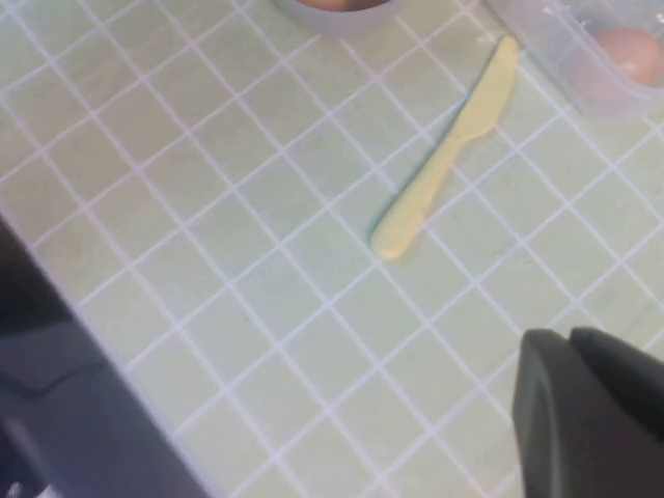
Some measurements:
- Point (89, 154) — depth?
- Roughly 407mm from the viewpoint.
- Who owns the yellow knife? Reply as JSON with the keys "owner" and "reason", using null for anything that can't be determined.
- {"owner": null, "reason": "The photo doesn't show who owns the knife."}
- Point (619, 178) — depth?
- About 411mm from the camera.
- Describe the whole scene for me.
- A yellow plastic-looking knife lies on a pale, gridded surface. Part of a clear container with a rounded, reddish-brown object in it is at the top right, and part of a round container is at the top edge. A dark gripper part shows at the lower right, and there is a dark area beyond the surface at the lower left.
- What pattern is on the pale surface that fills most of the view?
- It has a grid of light lines that divide it into squares.
